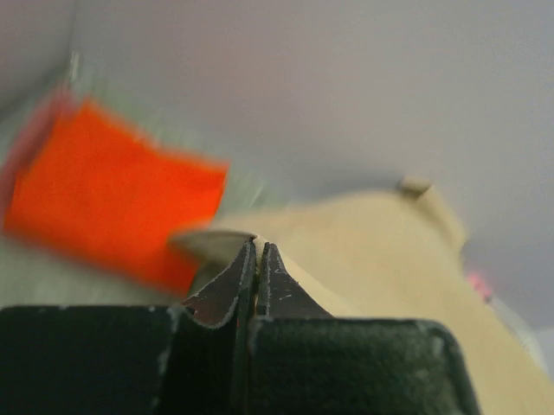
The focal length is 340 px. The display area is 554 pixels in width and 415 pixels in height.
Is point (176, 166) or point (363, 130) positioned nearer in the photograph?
point (176, 166)

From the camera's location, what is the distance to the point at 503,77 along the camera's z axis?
437mm

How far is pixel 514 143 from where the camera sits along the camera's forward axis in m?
0.501

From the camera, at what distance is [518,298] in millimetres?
777

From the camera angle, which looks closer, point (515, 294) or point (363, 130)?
point (363, 130)

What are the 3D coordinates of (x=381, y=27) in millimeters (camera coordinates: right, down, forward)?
(134, -232, 426)

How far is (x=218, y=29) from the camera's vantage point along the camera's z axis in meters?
0.476

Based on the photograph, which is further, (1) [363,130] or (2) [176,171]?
(1) [363,130]

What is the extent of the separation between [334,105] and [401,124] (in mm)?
107

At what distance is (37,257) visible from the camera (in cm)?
40.2

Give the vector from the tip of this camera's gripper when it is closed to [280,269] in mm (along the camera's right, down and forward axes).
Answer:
(7, 2, -40)

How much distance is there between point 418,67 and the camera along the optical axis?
1.481 ft

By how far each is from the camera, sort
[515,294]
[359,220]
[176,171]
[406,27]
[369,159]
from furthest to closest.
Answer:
[515,294]
[369,159]
[359,220]
[176,171]
[406,27]

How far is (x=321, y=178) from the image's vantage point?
0.637 m

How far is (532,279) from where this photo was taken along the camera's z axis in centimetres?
71.6

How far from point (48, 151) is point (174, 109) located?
24.0 centimetres

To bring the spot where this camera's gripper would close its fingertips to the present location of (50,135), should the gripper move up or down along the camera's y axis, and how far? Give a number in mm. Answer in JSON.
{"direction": "up", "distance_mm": 111}

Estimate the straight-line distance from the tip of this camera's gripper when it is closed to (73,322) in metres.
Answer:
0.117

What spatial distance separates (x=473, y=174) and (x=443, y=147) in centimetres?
7.8

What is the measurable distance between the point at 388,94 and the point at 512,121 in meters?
0.179

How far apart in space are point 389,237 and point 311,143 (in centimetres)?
20.4

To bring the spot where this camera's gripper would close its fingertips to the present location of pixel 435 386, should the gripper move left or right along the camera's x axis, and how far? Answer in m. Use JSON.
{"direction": "right", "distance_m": 0.020}

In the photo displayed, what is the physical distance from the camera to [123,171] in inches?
17.87

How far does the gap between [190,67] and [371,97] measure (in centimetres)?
28.4

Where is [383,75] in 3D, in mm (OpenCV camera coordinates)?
(150, -188, 471)

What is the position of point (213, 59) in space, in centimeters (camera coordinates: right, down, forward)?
(-9.4, -22.8, 51.0)

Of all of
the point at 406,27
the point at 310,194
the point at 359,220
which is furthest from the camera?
the point at 310,194
